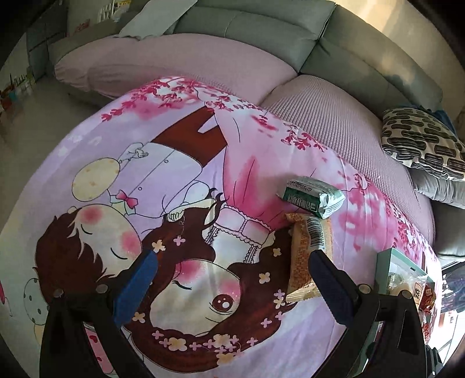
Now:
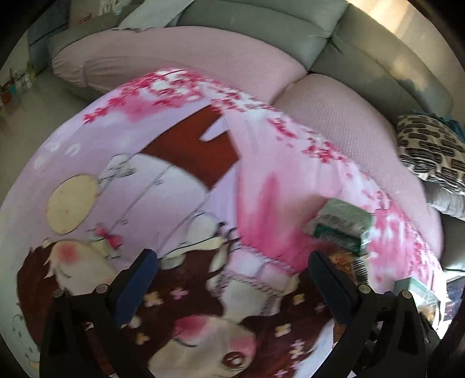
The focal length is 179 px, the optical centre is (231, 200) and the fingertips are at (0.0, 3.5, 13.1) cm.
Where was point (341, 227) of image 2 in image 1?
[303, 189]
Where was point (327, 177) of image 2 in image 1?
[302, 160]
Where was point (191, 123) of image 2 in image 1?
[190, 120]
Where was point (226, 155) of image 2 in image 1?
[216, 142]
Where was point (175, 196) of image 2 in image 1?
[178, 171]
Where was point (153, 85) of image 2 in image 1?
[158, 90]
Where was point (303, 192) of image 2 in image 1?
[279, 171]
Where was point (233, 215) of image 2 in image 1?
[221, 184]
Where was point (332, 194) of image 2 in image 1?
[305, 173]
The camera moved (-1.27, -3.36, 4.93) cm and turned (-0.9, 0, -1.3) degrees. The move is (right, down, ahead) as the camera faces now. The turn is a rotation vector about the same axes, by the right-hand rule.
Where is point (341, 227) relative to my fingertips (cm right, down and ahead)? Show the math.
Match in image 1: (303, 189)
Lens distortion: too large to triangulate
Depth: about 13.5 cm
Right of the camera: about 9.7 cm
Down from the camera: about 2.4 cm
Offset = (right, down, depth) - fingertips = (9.7, 2.4, 13.5) - (0.0, 3.5, 13.1) = (9.7, -1.1, 0.4) cm
Between the fingers? no
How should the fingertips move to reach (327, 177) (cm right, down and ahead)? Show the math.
Match in image 1: (302, 160)
Lens distortion: too large to triangulate
Depth: about 20.4 cm
Right of the camera: about 12.3 cm
Down from the camera: about -2.9 cm
Offset = (right, down, depth) - fingertips = (12.3, -2.9, 20.4) - (0.0, 3.5, 13.1) = (12.3, -6.4, 7.3) cm
Between the fingers? no
